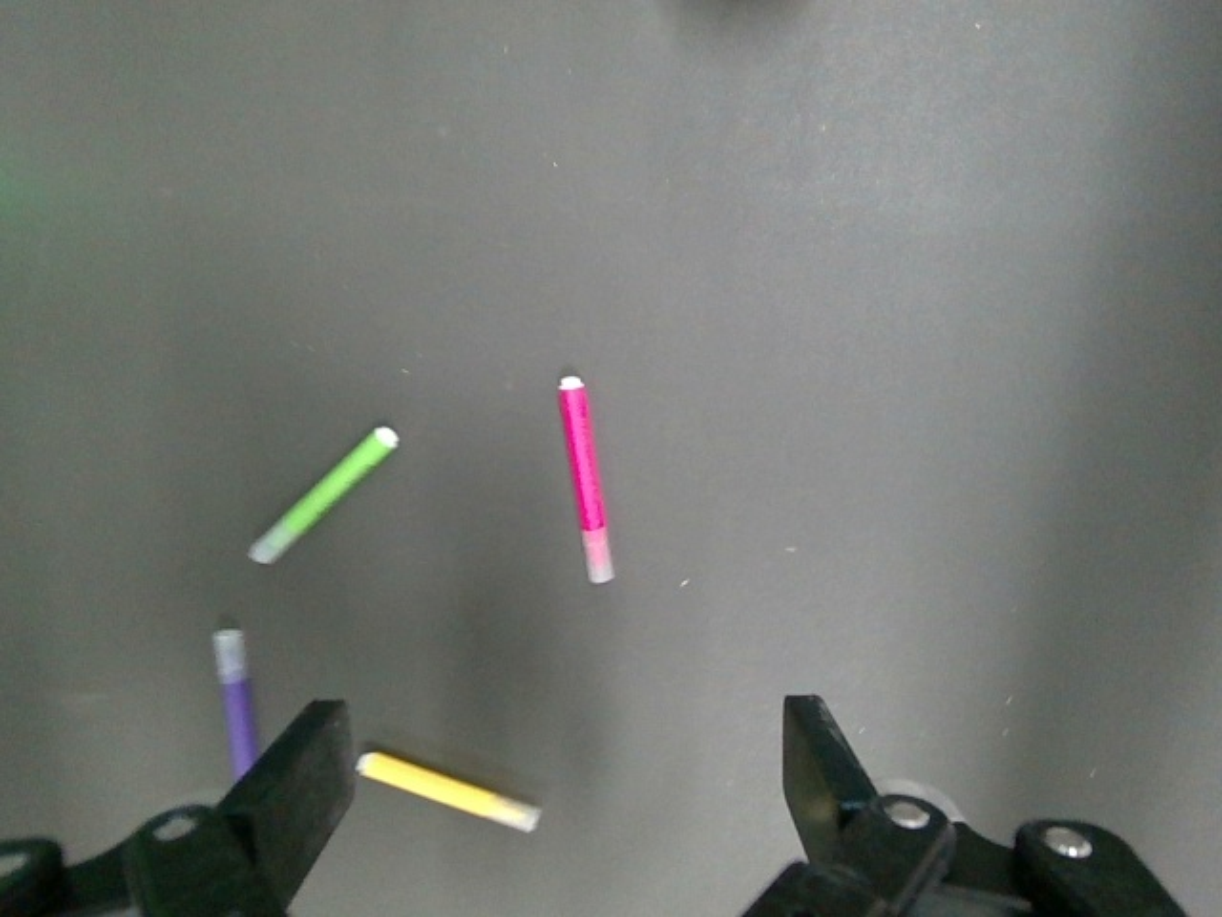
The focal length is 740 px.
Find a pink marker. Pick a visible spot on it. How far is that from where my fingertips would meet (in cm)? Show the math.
Where the fingertips would meet: at (570, 746), depth: about 16.4 cm
Pink marker: at (575, 405), depth: about 46.4 cm
Ahead = object depth - fingertip depth = 46.4 - 16.4 = 30.0 cm
Right of the fingertips: about -1.5 cm
Down from the fingertips: about -10.0 cm
Total distance = sqrt(ahead^2 + right^2 + down^2) = sqrt(30.0^2 + (-1.5)^2 + (-10.0)^2) = 31.7 cm
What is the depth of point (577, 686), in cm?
50.6
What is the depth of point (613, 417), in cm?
46.8
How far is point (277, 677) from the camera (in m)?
0.530
